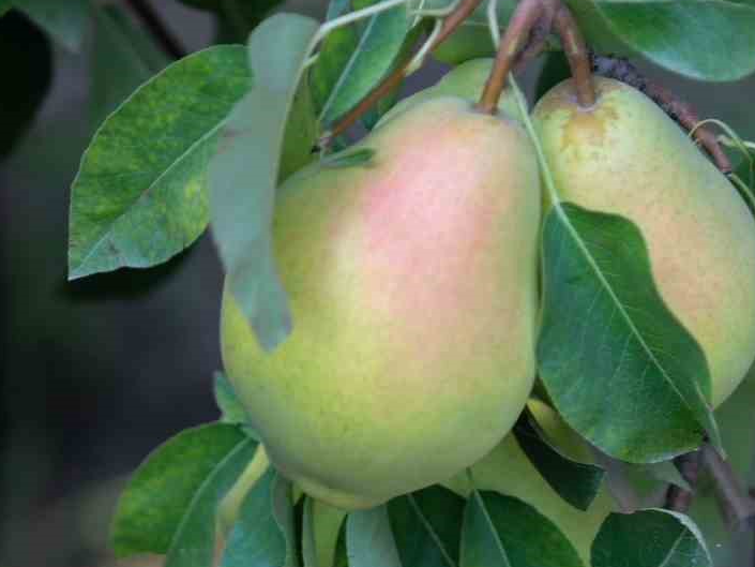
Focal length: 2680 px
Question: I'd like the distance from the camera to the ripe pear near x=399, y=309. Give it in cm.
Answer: Roughly 60.8 cm from the viewpoint.

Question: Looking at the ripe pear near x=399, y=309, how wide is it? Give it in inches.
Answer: The ripe pear near x=399, y=309: about 2.5 in.

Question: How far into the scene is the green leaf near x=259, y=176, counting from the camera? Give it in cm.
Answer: Roughly 57.2 cm from the viewpoint.

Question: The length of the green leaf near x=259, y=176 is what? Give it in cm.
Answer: About 7.1 cm, I think.

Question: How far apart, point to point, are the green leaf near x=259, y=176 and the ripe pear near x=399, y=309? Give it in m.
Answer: approx 0.052 m

